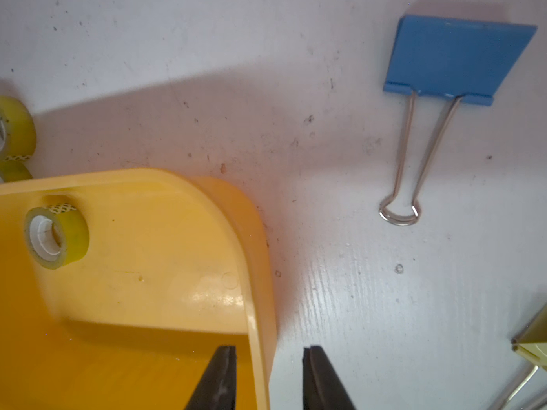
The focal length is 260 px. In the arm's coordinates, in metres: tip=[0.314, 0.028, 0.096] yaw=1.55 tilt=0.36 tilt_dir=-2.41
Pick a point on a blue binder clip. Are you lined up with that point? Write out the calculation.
Blue binder clip: at (453, 57)
Where the gripper would land: (311, 265)
Error right in the picture: about 0.065 m
Error up in the picture: about 0.110 m
Picture right, in the arm's axes = (cos(yaw), sin(yaw)) = (cos(1.55), sin(1.55)) = (0.021, 1.000)
Picture up, in the arm's axes = (-sin(yaw), cos(yaw)) = (-1.000, 0.021)
Move = error right * picture right + error up * picture up = 0.065 * (0.021, 1.000) + 0.110 * (-1.000, 0.021) = (-0.109, 0.067) m
Target = tip + move = (0.314, 0.028) + (-0.109, 0.067) = (0.205, 0.095) m
Length of the move = sqrt((-0.109)^2 + 0.067^2) = 0.128 m
Lined up (within 0.02 m)? 0.128 >= 0.02, so no
